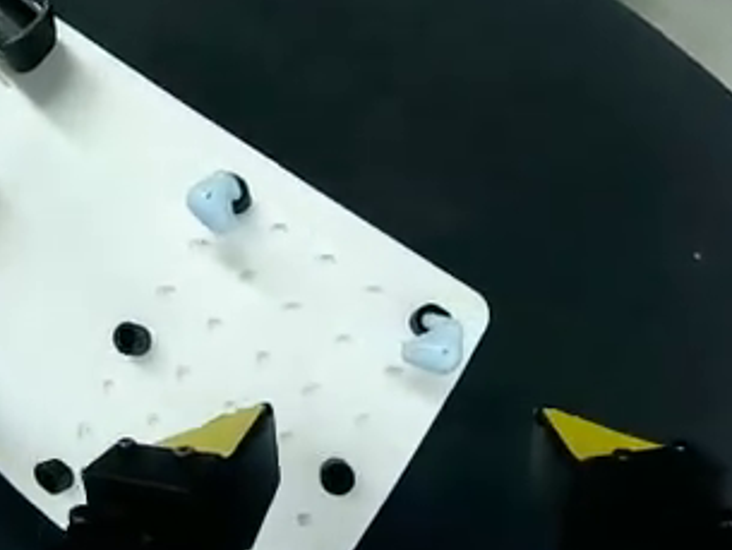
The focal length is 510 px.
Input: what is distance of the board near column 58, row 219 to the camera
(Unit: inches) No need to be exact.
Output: That's 6 in.
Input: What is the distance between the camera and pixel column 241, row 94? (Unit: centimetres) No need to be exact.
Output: Its depth is about 19 cm.
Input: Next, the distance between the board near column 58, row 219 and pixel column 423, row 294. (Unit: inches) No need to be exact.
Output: Somewhere around 5 in.
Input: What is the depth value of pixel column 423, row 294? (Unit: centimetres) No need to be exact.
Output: Roughly 18 cm from the viewpoint.
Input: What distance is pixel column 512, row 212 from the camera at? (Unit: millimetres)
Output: Its depth is about 196 mm.
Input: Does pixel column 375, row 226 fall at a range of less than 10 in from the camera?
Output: yep
